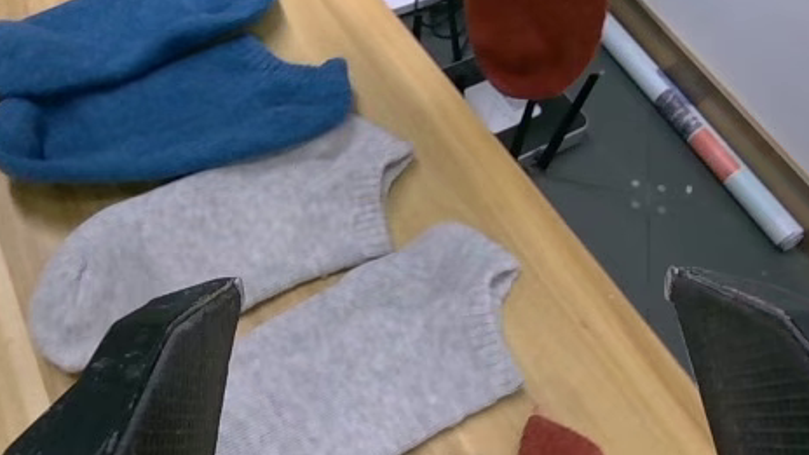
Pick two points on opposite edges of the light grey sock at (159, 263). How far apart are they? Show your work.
Real size ~ 17.4 cm
Edges: (31, 311), (394, 176)
Size in pixels = sqrt((394 - 31)**2 + (311 - 176)**2) = 387 px
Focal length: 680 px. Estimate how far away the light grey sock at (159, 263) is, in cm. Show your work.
Distance from the camera = focal length * real size / size in pixels = 680 * 17.4 / 387 = 30.6 cm
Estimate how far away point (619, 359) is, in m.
0.286
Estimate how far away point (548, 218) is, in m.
0.327
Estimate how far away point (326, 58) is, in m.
0.387
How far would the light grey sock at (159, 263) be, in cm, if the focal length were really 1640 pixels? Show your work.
Distance from the camera = focal length * real size / size in pixels = 1640 * 17.4 / 387 = 73.7 cm
